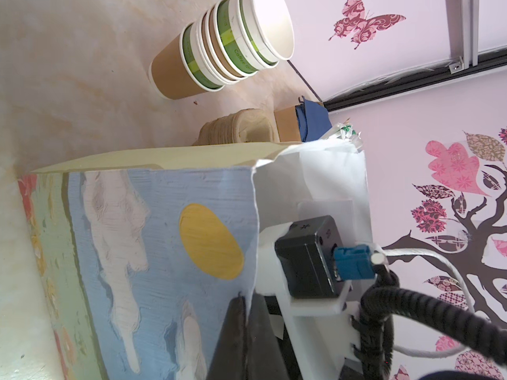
**How far is it from the fingertips to the stacked cups at [230, 39]?**
That's about 260 mm.

**Is the paper bag at [147, 243] leftward or rightward of the gripper?**
It's left for the paper bag at [147, 243].

**70 mm forward along the gripper axis — would that still leave it short of the paper bag at [147, 243]? (Y/N)**
N

